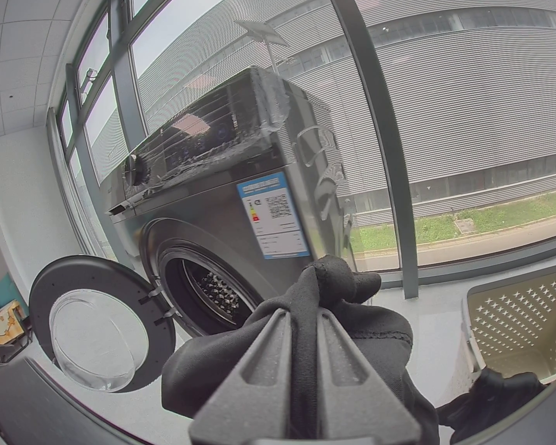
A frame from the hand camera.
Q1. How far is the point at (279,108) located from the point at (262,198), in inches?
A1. Approximately 4.3 inches.

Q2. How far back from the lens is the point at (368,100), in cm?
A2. Approximately 59.0 centimeters.

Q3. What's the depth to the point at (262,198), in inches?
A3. Approximately 9.6 inches.

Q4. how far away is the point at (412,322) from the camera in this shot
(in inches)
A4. Approximately 26.0 inches.

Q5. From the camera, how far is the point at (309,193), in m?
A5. Approximately 0.252 meters.

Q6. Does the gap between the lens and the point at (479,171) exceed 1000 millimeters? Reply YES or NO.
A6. NO.

